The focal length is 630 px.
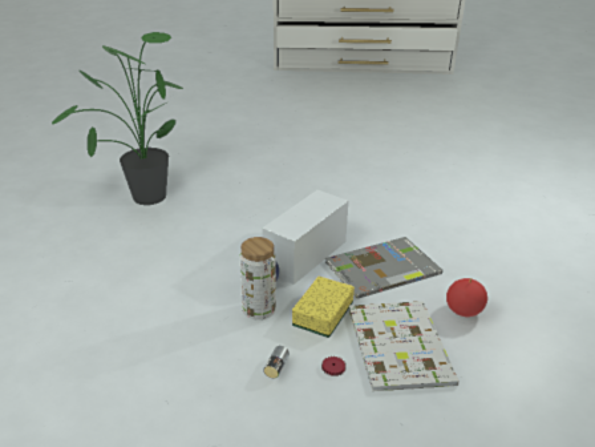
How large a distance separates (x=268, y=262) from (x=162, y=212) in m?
0.456

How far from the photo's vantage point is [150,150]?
143.9 cm

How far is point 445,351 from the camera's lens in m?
1.027

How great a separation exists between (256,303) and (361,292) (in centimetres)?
20.5

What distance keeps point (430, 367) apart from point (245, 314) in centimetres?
32.5

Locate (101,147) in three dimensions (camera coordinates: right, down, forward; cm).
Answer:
(-52.6, -20.5, 168.6)

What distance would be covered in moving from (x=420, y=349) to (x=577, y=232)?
0.532 meters

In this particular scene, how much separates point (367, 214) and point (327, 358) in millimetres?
470

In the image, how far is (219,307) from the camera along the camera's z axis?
112.5 centimetres

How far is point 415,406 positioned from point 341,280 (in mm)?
321

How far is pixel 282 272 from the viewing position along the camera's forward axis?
119.0 centimetres

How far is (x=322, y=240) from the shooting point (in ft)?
4.005

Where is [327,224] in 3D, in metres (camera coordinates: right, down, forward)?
(0.057, 0.002, 1.217)

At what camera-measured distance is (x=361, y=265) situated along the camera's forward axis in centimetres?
122.7

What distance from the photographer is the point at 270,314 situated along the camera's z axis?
1096 mm

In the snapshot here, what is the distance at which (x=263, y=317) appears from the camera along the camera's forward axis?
1090mm

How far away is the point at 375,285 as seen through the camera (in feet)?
3.852

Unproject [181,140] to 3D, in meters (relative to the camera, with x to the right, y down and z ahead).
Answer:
(-0.316, -0.225, 1.724)
